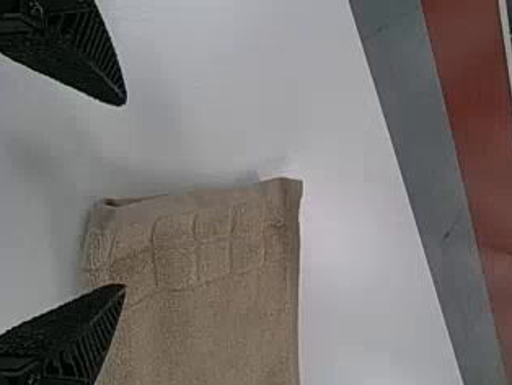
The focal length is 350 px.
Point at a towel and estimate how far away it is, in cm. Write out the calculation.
Pixel: (199, 248)
Opposite edges: (88, 284), (297, 284)
Size in the image = 297 − 88 = 209 px
Physical size ≈ 16.5 cm
Depth = focal length × physical size / size in the image = 350 × 16.5 / 209 = 27.6 cm
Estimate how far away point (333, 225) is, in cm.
34.6
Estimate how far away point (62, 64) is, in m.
0.145
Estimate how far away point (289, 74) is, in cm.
29.8
